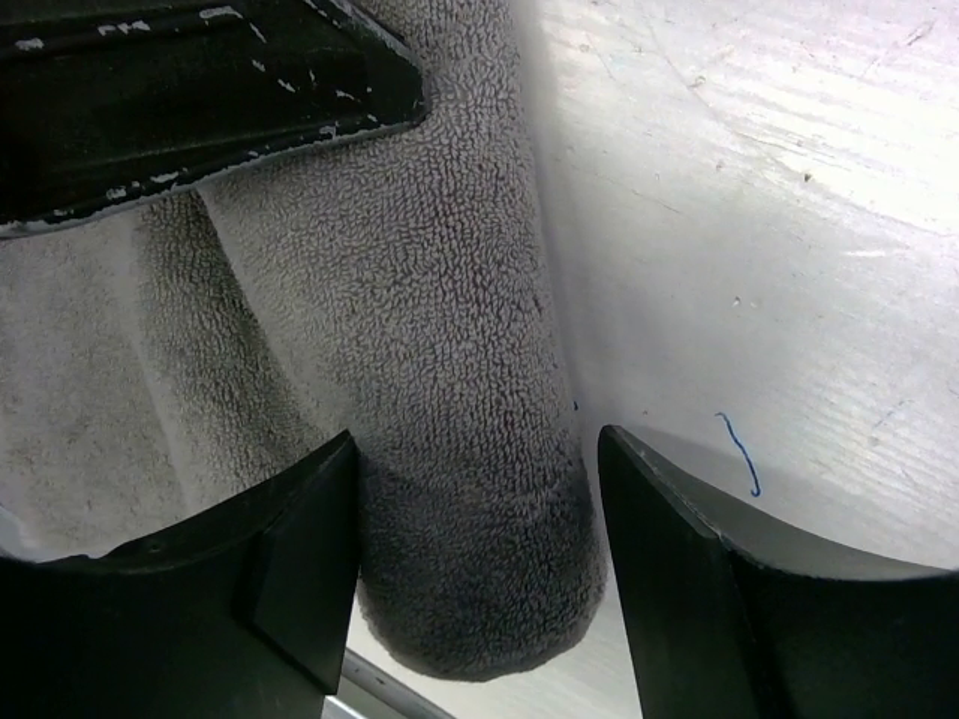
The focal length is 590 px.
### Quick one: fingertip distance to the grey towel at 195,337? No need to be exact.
It measures 8 centimetres.

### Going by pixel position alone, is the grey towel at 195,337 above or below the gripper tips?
In the picture, the grey towel at 195,337 is above the gripper tips.

